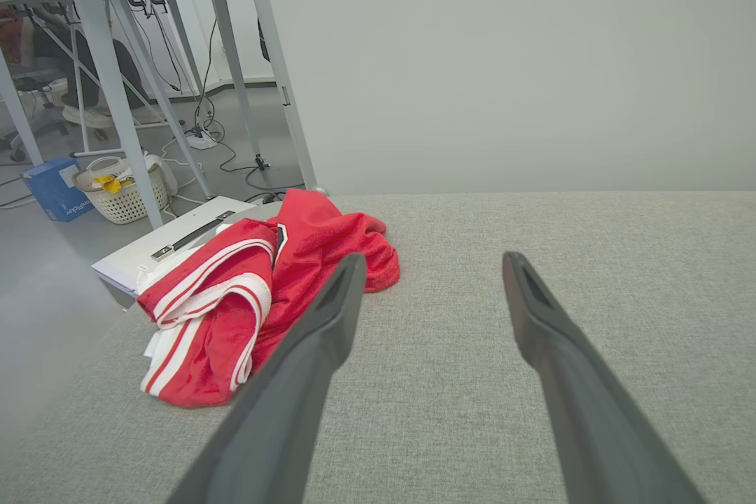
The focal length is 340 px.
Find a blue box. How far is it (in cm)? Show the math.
Pixel: (65, 204)
Endpoints: (45, 162), (73, 218)
Span in the image = √((73 − 45)² + (218 − 162)²) = 63 px
Real span ≈ 19.0 cm
Depth = focal length × real span / span in the image = 340 × 19.0 / 63 = 102.5 cm
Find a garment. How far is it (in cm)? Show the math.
Pixel: (229, 299)
Endpoints: (149, 369), (366, 215)
Span in the image = √((366 − 149)² + (369 − 215)²) = 266 px
Real span ≈ 18.7 cm
Depth = focal length × real span / span in the image = 340 × 18.7 / 266 = 23.9 cm
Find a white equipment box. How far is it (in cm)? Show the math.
Pixel: (139, 256)
Endpoints: (107, 288), (224, 197)
Span in the image = √((224 − 107)² + (288 − 197)²) = 148 px
Real span ≈ 30.8 cm
Depth = focal length × real span / span in the image = 340 × 30.8 / 148 = 70.8 cm
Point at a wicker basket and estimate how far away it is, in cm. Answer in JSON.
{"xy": [121, 207], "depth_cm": 100.9}
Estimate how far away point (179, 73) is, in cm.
203.6
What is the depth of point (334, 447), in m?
0.196
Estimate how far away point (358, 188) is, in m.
0.693
